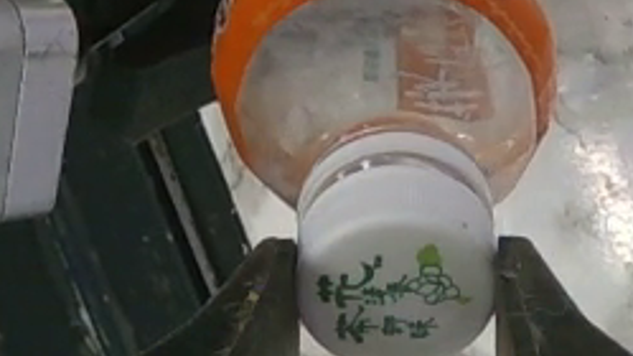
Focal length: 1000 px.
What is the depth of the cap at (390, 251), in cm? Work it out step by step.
True size ≈ 2.6 cm
Edge pixels: (298, 251), (494, 251)
Size in the image = 494 - 298 = 196 px
Depth = focal length × true size / size in the image = 1000 × 2.6 / 196 = 13.3 cm
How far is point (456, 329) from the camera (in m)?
0.14
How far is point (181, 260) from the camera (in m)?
0.44
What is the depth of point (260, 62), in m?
0.17
